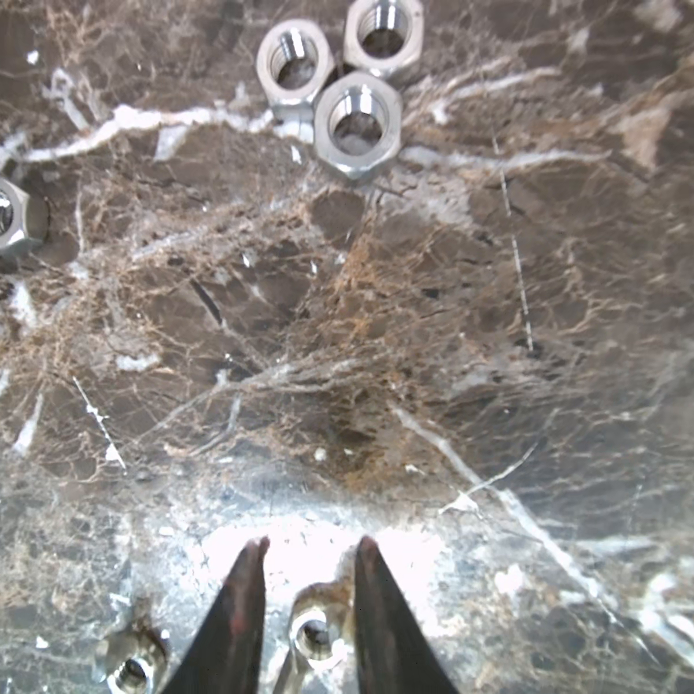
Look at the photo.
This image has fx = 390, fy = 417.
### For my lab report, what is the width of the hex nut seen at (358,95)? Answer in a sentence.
That'd be about 2.3 cm.

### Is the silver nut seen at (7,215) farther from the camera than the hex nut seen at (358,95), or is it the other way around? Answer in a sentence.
The silver nut is further.

